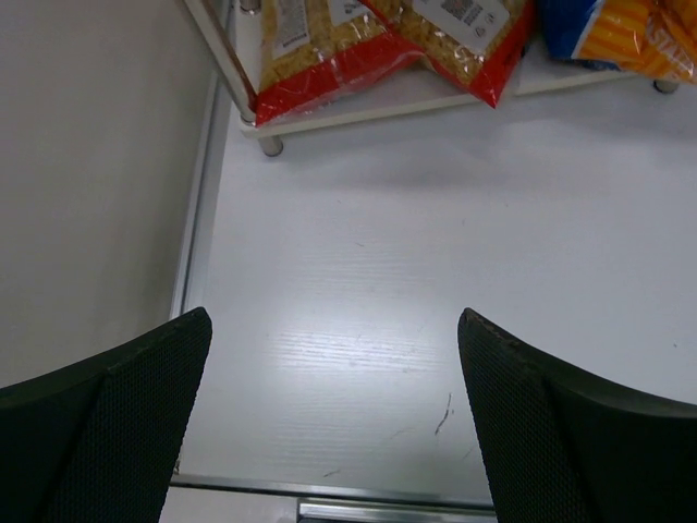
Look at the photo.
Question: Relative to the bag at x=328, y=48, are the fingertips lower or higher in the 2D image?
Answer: Lower.

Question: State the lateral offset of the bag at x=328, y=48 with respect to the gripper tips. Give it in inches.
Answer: Left by 0.6 in.

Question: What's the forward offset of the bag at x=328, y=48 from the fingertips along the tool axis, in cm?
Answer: Around 32.5 cm.

